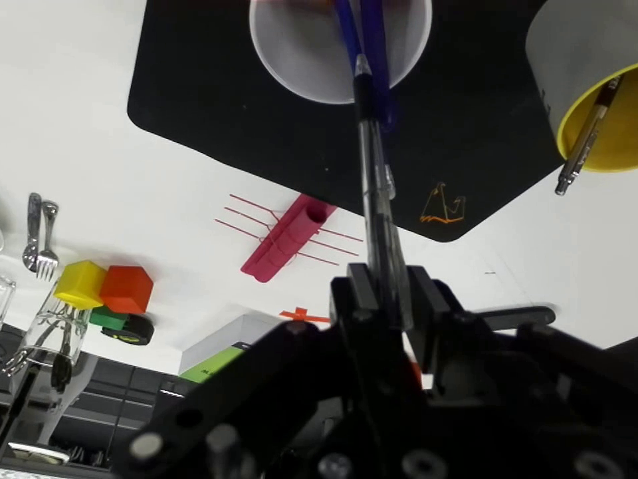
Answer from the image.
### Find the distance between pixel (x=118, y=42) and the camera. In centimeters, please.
37 centimeters

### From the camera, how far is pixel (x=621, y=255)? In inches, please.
22 inches

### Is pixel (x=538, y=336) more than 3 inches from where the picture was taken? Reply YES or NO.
YES

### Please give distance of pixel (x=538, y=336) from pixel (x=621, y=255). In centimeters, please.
51 centimeters

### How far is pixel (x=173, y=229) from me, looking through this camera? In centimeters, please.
59 centimeters

